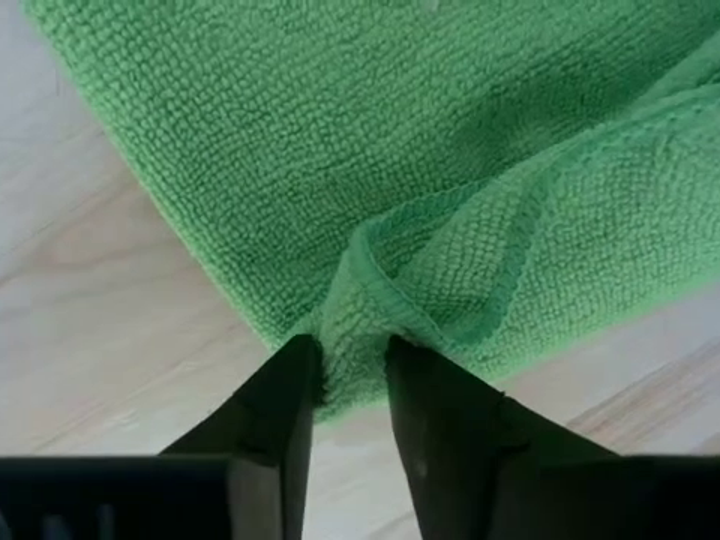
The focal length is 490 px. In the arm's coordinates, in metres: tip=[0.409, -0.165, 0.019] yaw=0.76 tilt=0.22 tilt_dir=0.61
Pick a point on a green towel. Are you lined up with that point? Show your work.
Green towel: pixel (456, 173)
Going straight down, the gripper lands at: (344, 359)
Gap right in the image ≈ 0.031 m
Gap up in the image ≈ 0.038 m
Image right, in the arm's axes = (cos(yaw), sin(yaw)) = (cos(0.76), sin(0.76)) = (0.725, 0.689)
Image up, in the arm's axes = (-sin(yaw), cos(yaw)) = (-0.689, 0.725)
Move = gap right × image right + gap up × image up = 0.031 × (0.725, 0.689) + 0.038 × (-0.689, 0.725) = (-0.004, 0.049) m
Target = tip + move = (0.409, -0.165) + (-0.004, 0.049) = (0.405, -0.116) m
Distance to move = √((-0.004)² + 0.049²) = 0.049 m
Lined up (within 0.02 m)? 0.049 ≥ 0.02, so no
